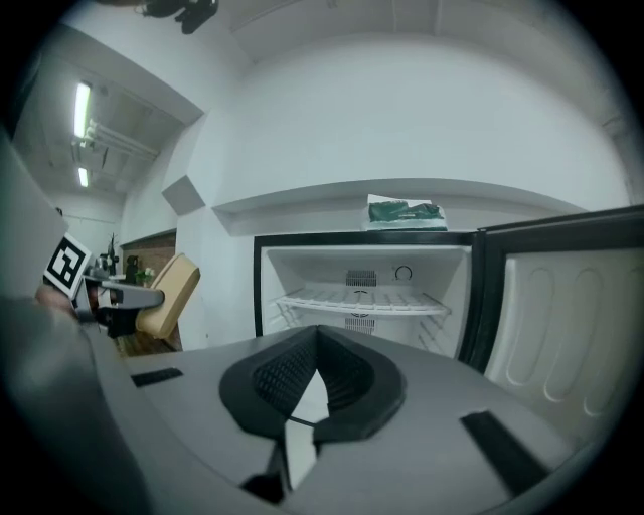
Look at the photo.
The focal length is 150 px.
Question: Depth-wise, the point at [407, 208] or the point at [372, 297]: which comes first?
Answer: the point at [407, 208]

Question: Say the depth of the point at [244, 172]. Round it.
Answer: 26in

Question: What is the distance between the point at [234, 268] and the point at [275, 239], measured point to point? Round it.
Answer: 29in

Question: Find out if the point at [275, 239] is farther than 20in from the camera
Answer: no

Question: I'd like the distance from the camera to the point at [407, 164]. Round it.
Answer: 18in

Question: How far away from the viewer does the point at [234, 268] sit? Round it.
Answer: 34in

